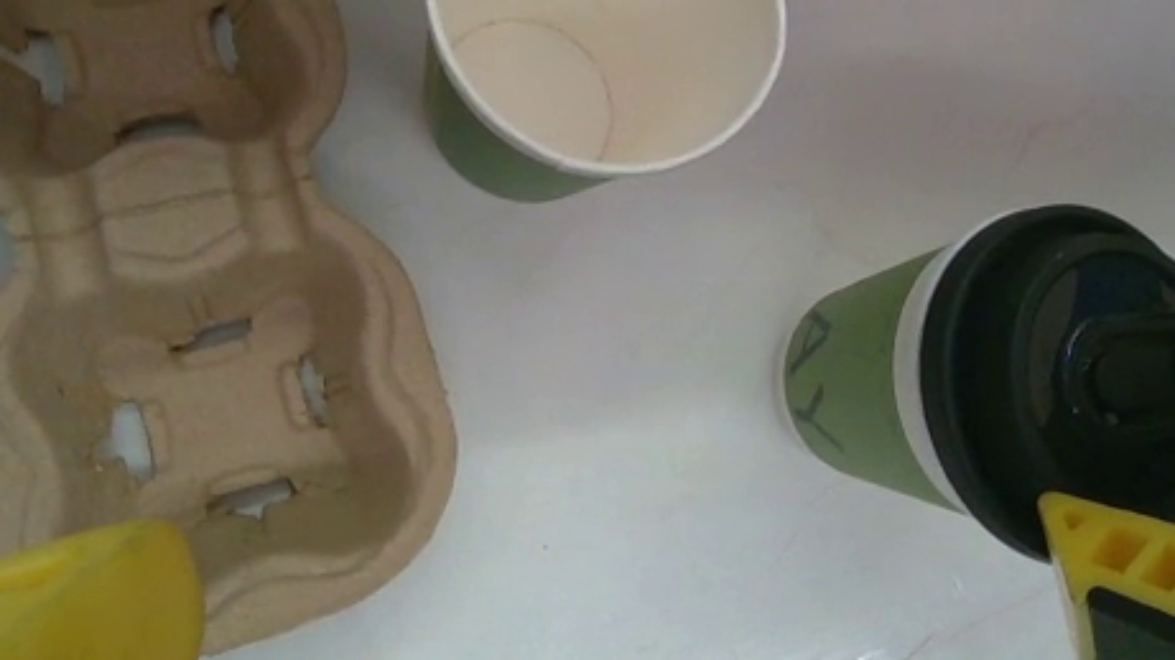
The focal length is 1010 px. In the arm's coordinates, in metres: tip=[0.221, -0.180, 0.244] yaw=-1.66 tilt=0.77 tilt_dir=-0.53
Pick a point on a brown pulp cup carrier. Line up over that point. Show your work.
Brown pulp cup carrier: pixel (202, 350)
Going straight down, the gripper lands at: (429, 488)
Gap right in the image ~ -0.059 m
Gap up in the image ~ 0.037 m
Image right, in the arm's axes = (cos(yaw), sin(yaw)) = (cos(-1.66), sin(-1.66)) = (-0.089, -0.996)
Image up, in the arm's axes = (-sin(yaw), cos(yaw)) = (0.996, -0.089)
Move = gap right * image right + gap up * image up = -0.059 * (-0.089, -0.996) + 0.037 * (0.996, -0.089) = (0.042, 0.055) m
Target = tip + move = (0.221, -0.180) + (0.042, 0.055) = (0.263, -0.125) m
Distance to move = sqrt(0.042**2 + 0.055**2) = 0.069 m
Lined up before the move (within 0.02 m)? 0.069 >= 0.02, so no
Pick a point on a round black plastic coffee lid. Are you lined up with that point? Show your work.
Round black plastic coffee lid: pixel (1084, 370)
Going straight down, the gripper lands at: (429, 488)
Gap right in the image ~ 0.140 m
Gap up in the image ~ 0.027 m
Image right, in the arm's axes = (cos(yaw), sin(yaw)) = (cos(-1.66), sin(-1.66)) = (-0.089, -0.996)
Image up, in the arm's axes = (-sin(yaw), cos(yaw)) = (0.996, -0.089)
Move = gap right * image right + gap up * image up = 0.140 * (-0.089, -0.996) + 0.027 * (0.996, -0.089) = (0.014, -0.142) m
Target = tip + move = (0.221, -0.180) + (0.014, -0.142) = (0.235, -0.322) m
Distance to move = sqrt(0.014**2 + (-0.142)**2) = 0.143 m
Lined up (within 0.02 m)? 0.143 >= 0.02, so no
